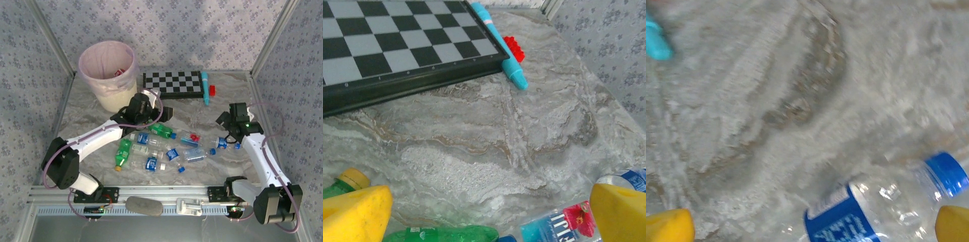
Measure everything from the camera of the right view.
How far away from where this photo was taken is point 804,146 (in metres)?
0.23

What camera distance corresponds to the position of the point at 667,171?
269 mm

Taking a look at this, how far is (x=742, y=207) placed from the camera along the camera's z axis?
0.24 m

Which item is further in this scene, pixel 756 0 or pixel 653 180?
pixel 653 180

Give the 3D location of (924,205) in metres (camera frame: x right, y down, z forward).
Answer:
(0.095, 0.069, 0.195)

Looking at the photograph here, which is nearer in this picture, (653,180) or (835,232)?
(835,232)

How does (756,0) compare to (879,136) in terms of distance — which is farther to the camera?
(756,0)

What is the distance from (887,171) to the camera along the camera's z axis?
0.20m

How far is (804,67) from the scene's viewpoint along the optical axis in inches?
9.16

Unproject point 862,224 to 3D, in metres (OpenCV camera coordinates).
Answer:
(0.035, 0.066, 0.154)

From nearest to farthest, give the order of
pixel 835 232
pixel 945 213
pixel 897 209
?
pixel 945 213 → pixel 835 232 → pixel 897 209

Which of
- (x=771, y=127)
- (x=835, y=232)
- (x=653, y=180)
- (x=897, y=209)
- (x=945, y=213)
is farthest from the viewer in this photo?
(x=653, y=180)

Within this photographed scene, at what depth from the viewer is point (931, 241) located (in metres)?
0.19

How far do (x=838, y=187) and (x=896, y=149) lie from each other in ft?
0.20

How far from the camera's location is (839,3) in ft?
0.75

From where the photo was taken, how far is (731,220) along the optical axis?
24.3 cm

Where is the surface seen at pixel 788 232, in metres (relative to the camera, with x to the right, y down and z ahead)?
(-0.018, 0.103, 0.225)

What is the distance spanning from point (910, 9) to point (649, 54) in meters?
0.26

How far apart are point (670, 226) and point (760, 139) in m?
0.16

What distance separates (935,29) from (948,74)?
39 millimetres

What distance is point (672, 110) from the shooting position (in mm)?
273

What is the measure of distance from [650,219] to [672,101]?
0.22m

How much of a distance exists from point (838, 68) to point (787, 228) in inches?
6.06
